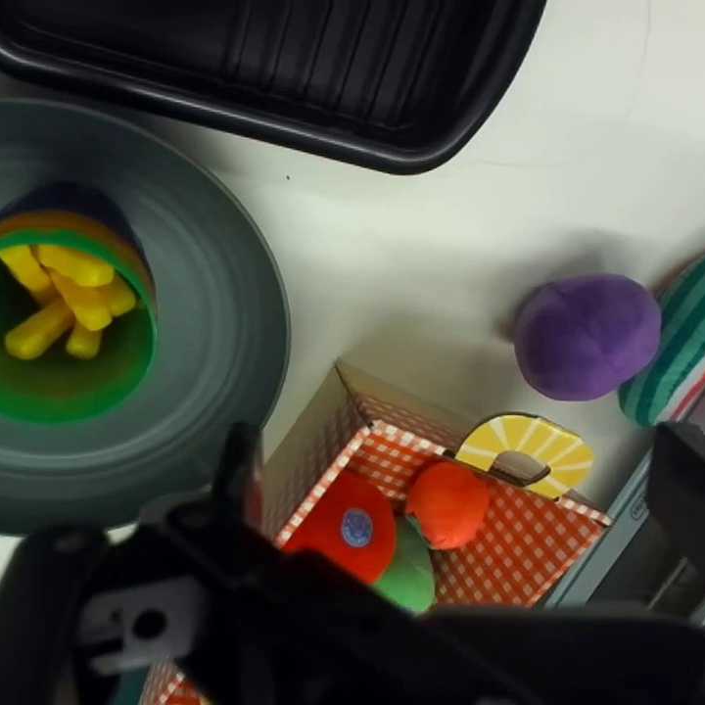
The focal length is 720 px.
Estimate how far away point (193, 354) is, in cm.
41.3
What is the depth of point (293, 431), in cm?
45.0
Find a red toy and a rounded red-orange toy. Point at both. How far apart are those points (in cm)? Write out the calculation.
Red toy: pixel (352, 529), depth ≈ 41.4 cm
Rounded red-orange toy: pixel (449, 505), depth ≈ 45.5 cm
Difference in the image plane ≈ 6.4 cm
Depth difference = 45.5 − 41.4 = 4.1 cm
Distance = √(difference in the image plane² + depth difference²) = √(6.4² + 4.1²) = 7.6 cm
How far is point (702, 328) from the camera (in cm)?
42.3
